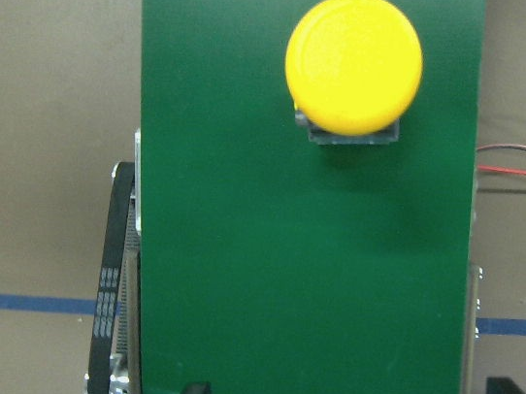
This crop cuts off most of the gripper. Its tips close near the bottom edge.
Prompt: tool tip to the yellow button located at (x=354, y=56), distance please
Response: Approx. 11.3 cm.

